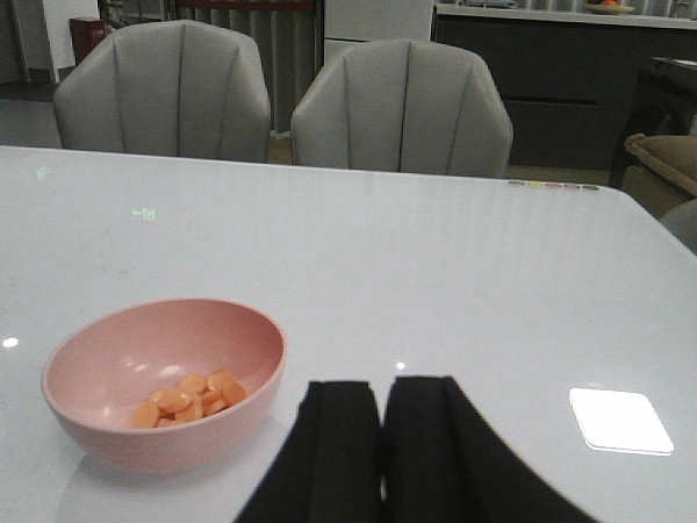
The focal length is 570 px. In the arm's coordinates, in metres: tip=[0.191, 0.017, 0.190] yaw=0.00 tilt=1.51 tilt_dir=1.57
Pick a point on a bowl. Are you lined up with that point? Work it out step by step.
Bowl: at (137, 351)
Where the gripper would land if lowered straight down: (383, 422)
Error right in the picture ≈ -0.152 m
Error up in the picture ≈ 0.220 m
Picture right, in the arm's axes = (cos(yaw), sin(yaw)) = (cos(0.00), sin(0.00)) = (1.000, 0.000)
Picture up, in the arm's axes = (-sin(yaw), cos(yaw)) = (0.000, 1.000)
Move = error right × picture right + error up × picture up = -0.152 × (1.000, 0.000) + 0.220 × (0.000, 1.000) = (-0.152, 0.220) m
Target = tip + move = (0.191, 0.017) + (-0.152, 0.220) = (0.039, 0.237) m
Length of the move = √((-0.152)² + 0.220²) = 0.267 m
Lined up (within 0.02 m)? 0.267 ≥ 0.02, so no
